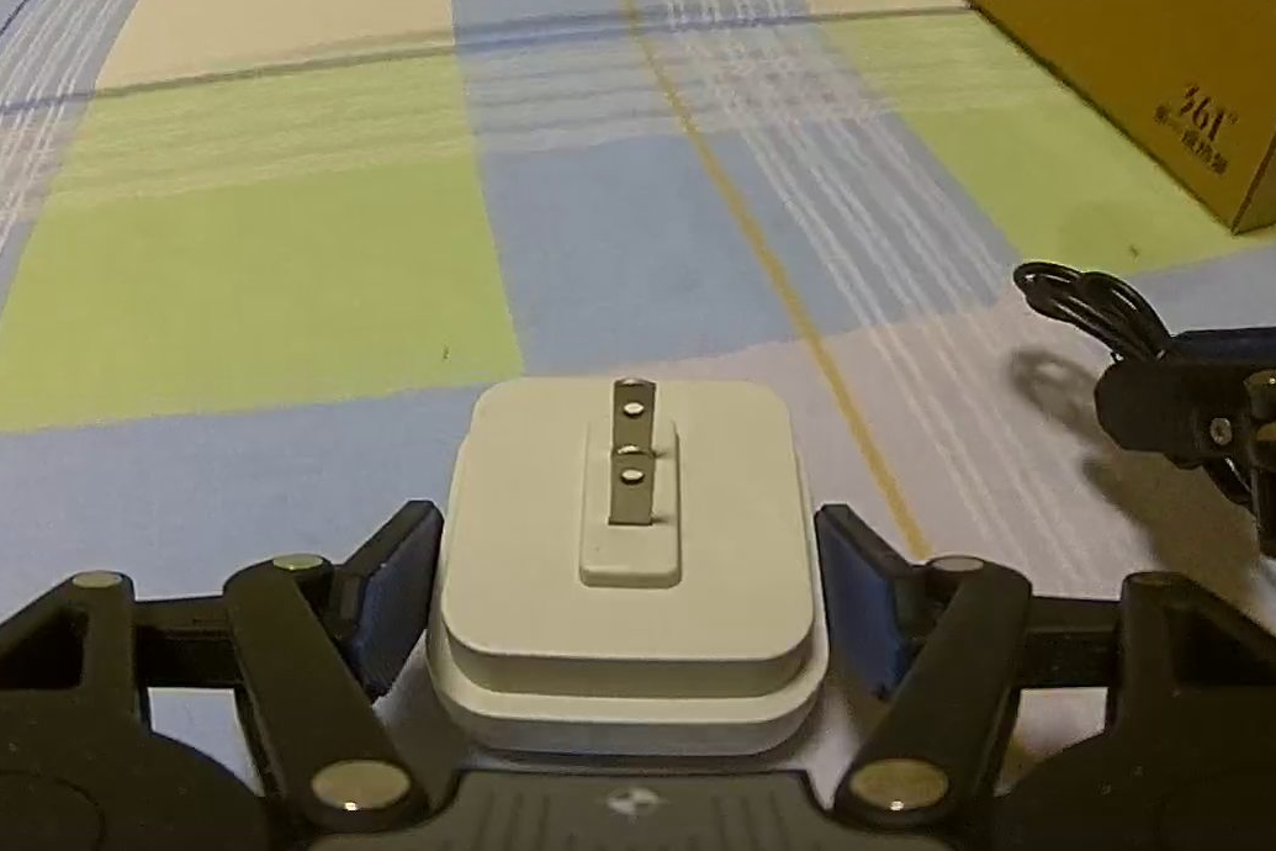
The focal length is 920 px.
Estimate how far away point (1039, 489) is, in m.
0.19
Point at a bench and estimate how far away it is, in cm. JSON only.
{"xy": [255, 280], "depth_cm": 23.4}
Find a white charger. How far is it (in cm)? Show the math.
Position in the image: (628, 564)
Opposite edges: (439, 564), (817, 570)
Size in pixels = √((817 − 439)² + (570 − 564)²) = 378 px
True size ≈ 5.5 cm
Distance from the camera = focal length × true size ÷ size in pixels = 920 × 5.5 ÷ 378 = 13.4 cm
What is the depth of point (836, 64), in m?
0.33
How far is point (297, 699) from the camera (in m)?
0.07
